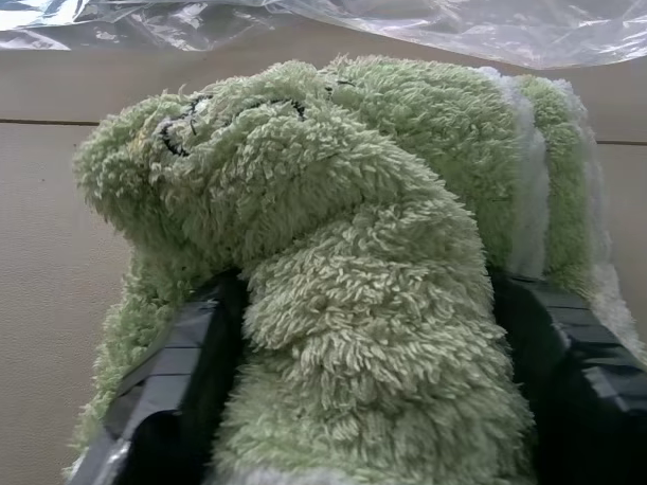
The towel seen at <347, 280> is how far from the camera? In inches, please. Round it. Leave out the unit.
3
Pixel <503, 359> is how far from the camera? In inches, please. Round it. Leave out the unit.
3
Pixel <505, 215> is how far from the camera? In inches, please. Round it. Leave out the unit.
4
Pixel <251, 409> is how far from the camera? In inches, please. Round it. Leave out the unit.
3
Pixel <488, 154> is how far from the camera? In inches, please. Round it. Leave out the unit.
4
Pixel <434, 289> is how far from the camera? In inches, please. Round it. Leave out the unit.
3
